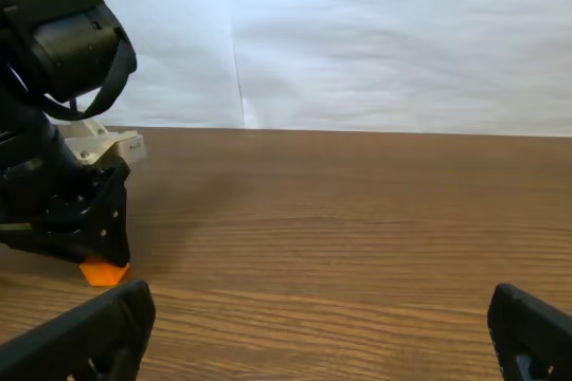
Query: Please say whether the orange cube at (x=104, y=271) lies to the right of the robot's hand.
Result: No.
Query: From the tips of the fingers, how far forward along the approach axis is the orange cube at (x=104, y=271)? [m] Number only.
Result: 0.171
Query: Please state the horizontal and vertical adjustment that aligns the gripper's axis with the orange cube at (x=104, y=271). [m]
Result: left: 0.204, then down: 0.142
